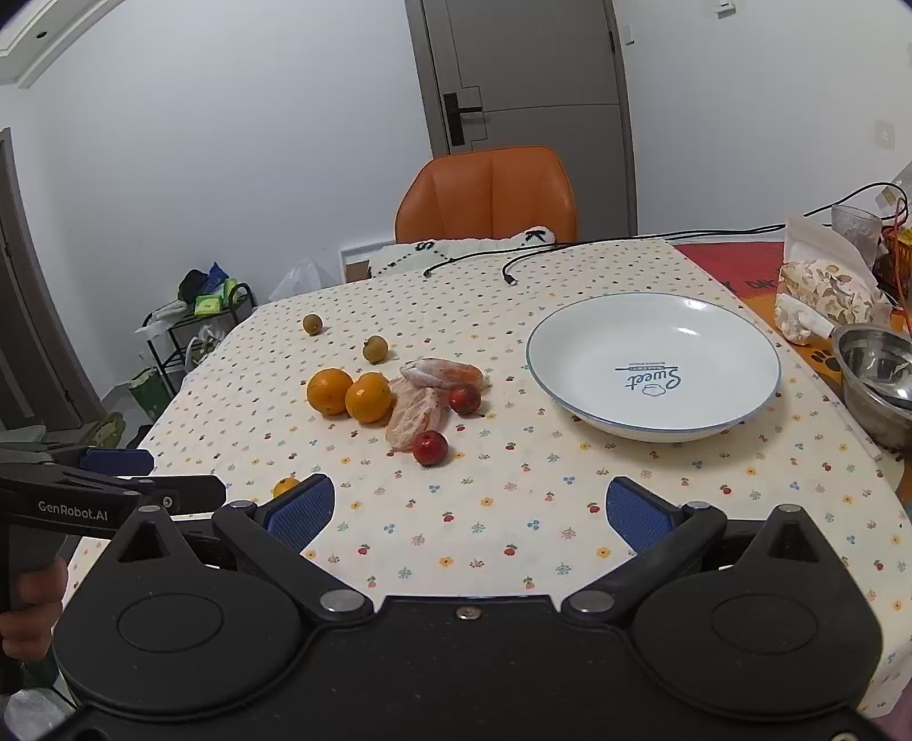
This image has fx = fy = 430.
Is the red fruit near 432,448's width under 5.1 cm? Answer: yes
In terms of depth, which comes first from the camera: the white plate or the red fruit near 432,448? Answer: the red fruit
